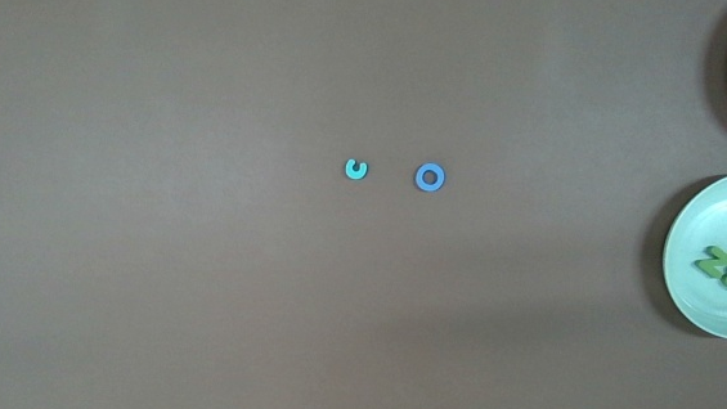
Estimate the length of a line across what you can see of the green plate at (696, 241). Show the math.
True span ≈ 14.9 cm
Opposite edges: (695, 197), (695, 324)
Apparent span = 324 - 197 = 127 px
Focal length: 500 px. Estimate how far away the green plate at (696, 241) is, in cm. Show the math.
Distance = focal length × true span / apparent span = 500 × 14.9 / 127 = 58.7 cm
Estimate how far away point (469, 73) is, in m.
0.582
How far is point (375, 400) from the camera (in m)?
0.637
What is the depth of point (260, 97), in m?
0.596
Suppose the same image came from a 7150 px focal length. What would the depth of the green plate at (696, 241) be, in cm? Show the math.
Distance = focal length × true span / apparent span = 7150 × 14.9 / 127 = 838.9 cm
